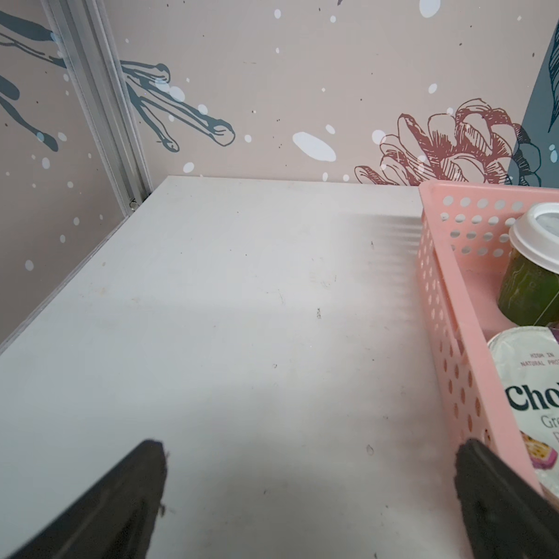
Report the distance the pink perforated plastic basket at x=470, y=214 lies ahead of the fingertips along the gripper's heading. 21.3 centimetres
Find the gripper-frame vertical offset from the pointing axis to the pink perforated plastic basket at x=470, y=214. up by 0.4 centimetres
Sideways adjustment for the pink perforated plastic basket at x=470, y=214? right by 14.4 centimetres
